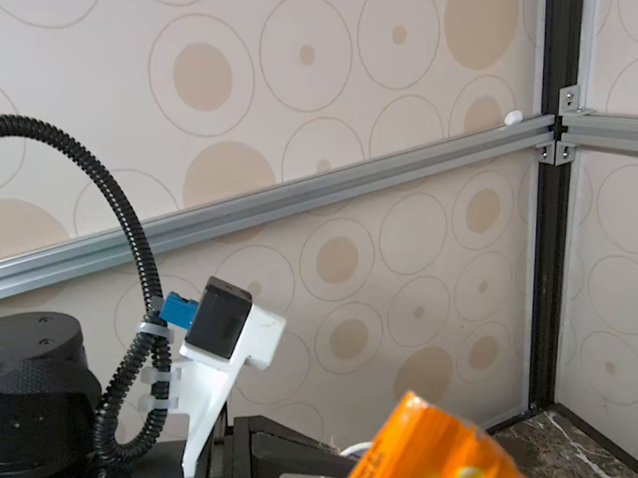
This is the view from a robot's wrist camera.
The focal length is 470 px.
Figure out whether point (211, 341) or point (522, 456) is nearer the camera.
=> Point (211, 341).
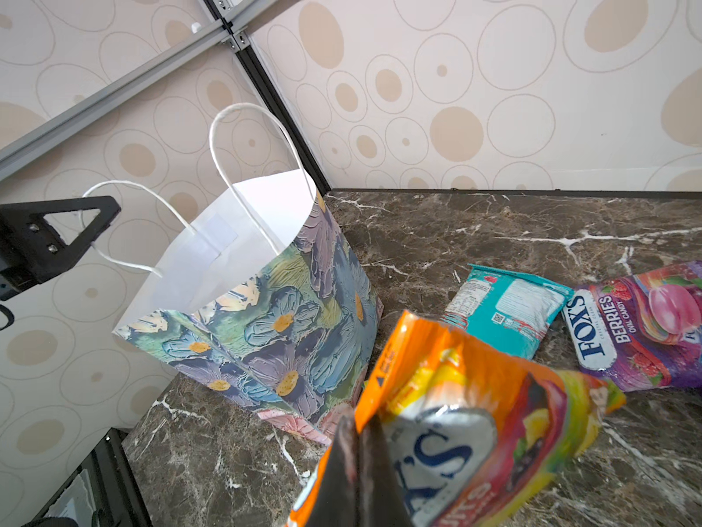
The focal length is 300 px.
Figure out whether point (614, 362) or point (403, 325) is nearer the camera.
=> Point (403, 325).
